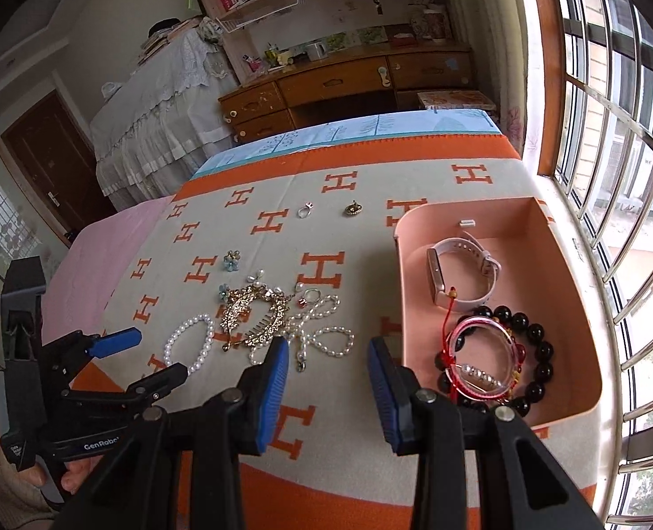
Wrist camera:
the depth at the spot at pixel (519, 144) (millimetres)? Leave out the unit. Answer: 543
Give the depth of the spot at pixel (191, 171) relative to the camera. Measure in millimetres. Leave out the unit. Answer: 1410
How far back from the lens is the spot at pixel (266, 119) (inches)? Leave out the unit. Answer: 46
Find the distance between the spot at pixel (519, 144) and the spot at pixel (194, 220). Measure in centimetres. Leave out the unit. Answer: 80
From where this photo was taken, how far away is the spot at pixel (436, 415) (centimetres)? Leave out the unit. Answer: 6
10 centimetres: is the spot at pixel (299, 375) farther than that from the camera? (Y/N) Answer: Y
